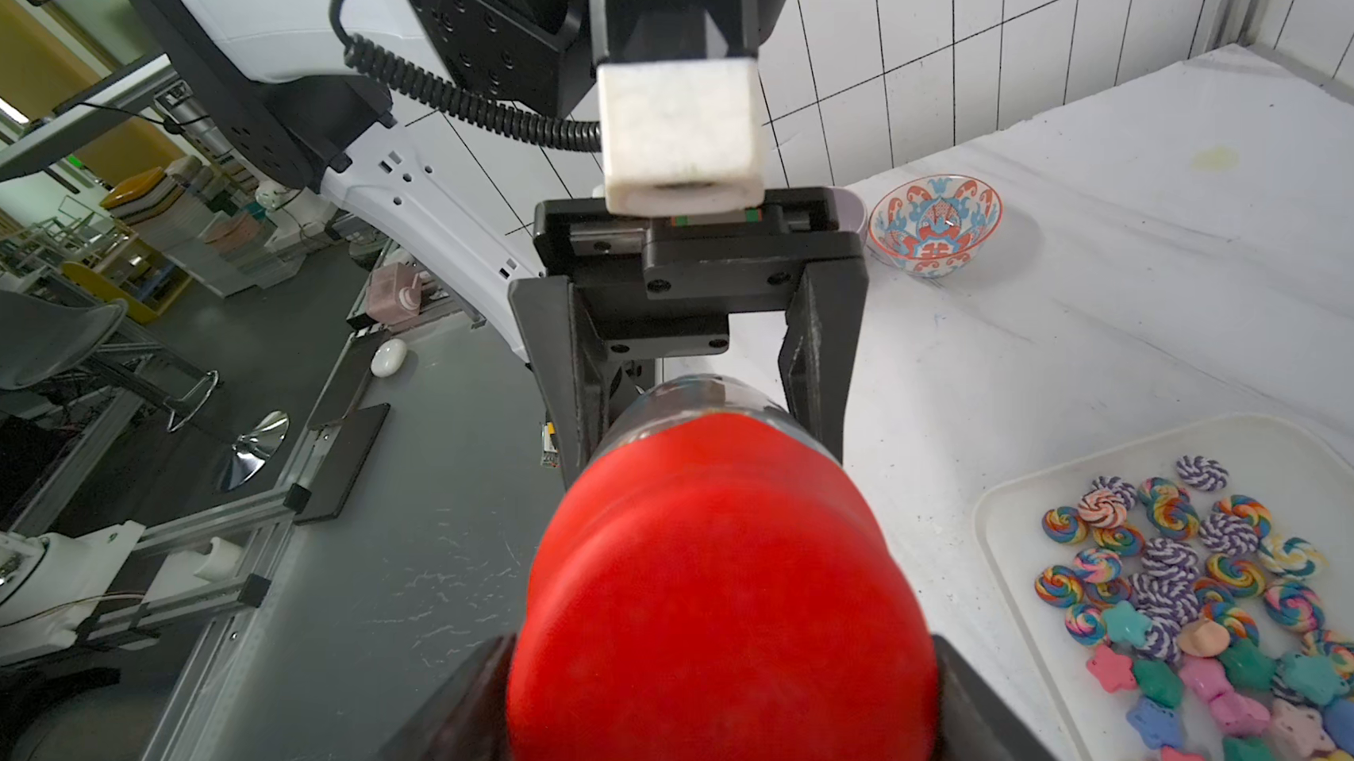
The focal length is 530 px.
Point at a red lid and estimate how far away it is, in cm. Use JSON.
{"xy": [725, 683], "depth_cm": 7.2}
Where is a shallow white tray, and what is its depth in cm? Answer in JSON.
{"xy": [1306, 491], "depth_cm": 33.9}
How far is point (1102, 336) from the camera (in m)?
0.451
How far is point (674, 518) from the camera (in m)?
0.071
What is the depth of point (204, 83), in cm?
31.4
